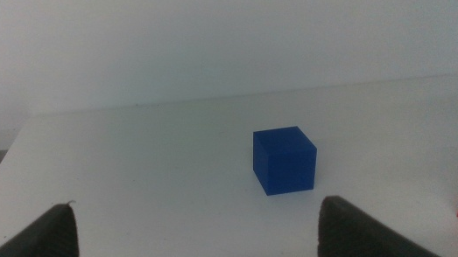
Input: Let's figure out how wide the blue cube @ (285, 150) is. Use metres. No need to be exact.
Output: 0.07 m
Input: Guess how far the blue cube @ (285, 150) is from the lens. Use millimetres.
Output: 390 mm
